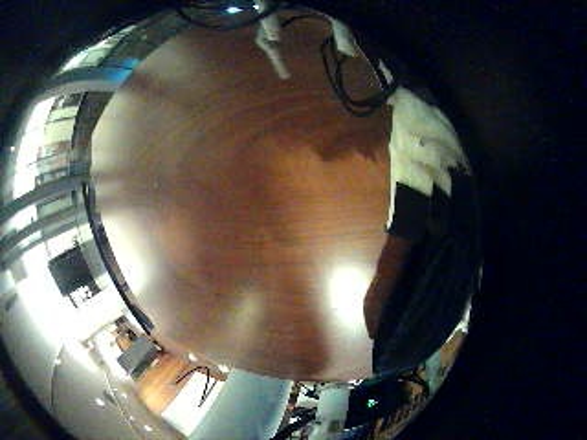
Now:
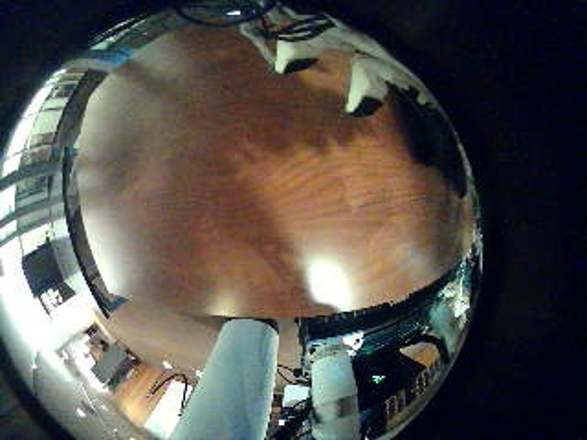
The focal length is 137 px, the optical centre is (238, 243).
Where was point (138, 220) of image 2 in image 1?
[195, 323]
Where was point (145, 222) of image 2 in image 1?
[203, 327]
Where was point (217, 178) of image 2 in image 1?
[270, 333]
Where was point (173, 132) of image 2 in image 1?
[224, 287]
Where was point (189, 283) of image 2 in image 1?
[240, 361]
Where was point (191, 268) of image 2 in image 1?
[243, 357]
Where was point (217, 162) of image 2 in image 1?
[271, 325]
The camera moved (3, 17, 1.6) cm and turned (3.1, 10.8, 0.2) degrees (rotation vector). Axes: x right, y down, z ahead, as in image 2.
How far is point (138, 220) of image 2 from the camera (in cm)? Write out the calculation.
Match in image 1: (195, 323)
Lens distortion: too large to triangulate
Depth: about 15.7 cm
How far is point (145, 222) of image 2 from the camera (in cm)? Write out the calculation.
Match in image 1: (203, 327)
Lens distortion: too large to triangulate
Depth: about 15.4 cm
